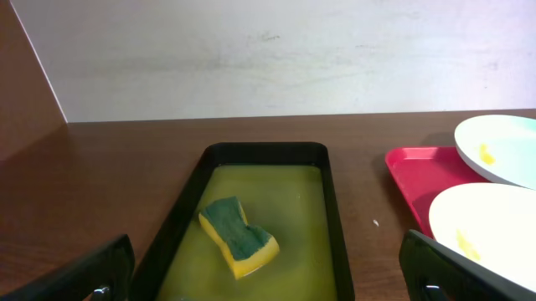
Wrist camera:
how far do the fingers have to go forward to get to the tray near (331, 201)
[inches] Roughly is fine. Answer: ~8 inches.
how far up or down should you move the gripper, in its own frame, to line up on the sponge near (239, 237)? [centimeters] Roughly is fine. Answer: 14 centimeters down.
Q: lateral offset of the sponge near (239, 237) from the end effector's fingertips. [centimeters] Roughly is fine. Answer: 3 centimeters left.
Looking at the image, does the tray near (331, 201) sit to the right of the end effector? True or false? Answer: True.
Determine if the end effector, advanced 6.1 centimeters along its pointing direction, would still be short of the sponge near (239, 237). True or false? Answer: True.
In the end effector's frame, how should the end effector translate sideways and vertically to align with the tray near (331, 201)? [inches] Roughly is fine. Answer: 3 inches right, 5 inches down.
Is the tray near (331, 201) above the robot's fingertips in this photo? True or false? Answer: True.
